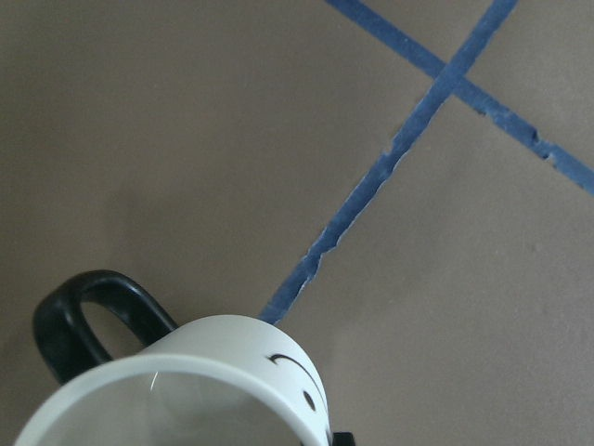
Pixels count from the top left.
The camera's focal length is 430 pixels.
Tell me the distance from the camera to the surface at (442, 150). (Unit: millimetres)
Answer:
Approximately 208 millimetres.
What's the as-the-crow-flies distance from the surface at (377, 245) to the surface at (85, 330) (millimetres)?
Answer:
Approximately 129 millimetres.
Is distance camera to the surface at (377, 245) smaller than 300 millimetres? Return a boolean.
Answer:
True
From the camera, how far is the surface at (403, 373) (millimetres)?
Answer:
Approximately 209 millimetres.
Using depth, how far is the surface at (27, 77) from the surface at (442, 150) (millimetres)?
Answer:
Approximately 204 millimetres.
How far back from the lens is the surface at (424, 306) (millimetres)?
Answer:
Approximately 209 millimetres.
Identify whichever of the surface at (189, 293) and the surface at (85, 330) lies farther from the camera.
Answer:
The surface at (189, 293).
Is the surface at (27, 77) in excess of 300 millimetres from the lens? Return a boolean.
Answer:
False
